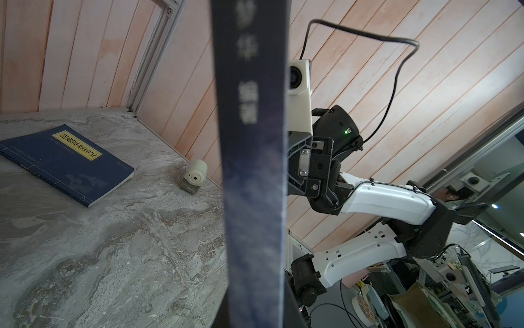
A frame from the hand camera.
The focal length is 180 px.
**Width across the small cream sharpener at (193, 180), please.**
I'd put it at 6.0 centimetres.

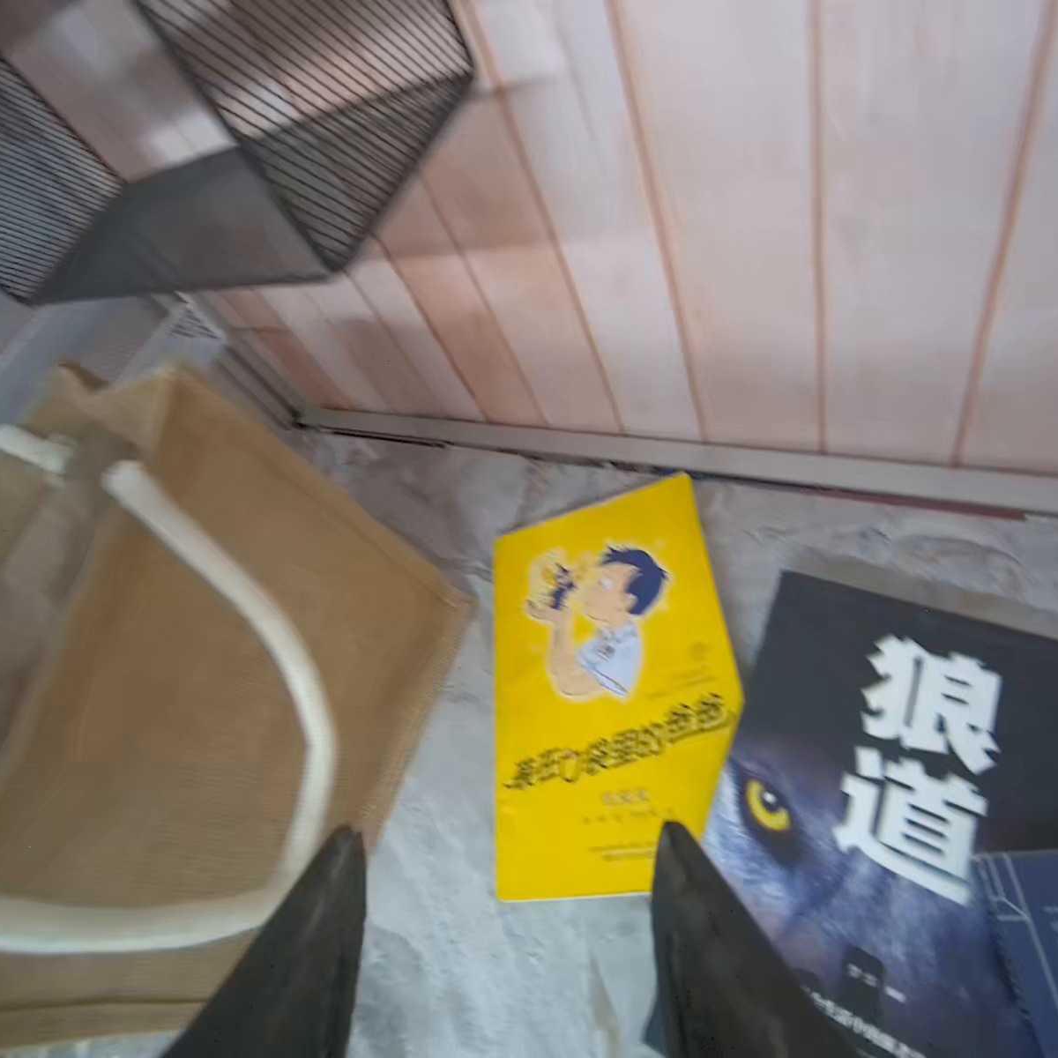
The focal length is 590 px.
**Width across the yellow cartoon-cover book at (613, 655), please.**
I'd put it at 14.6 centimetres.

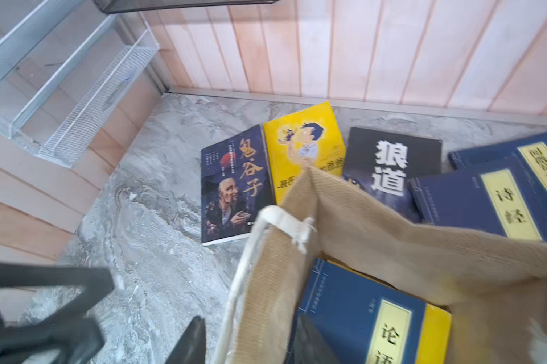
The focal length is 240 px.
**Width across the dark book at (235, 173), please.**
I'd put it at 14.8 centimetres.

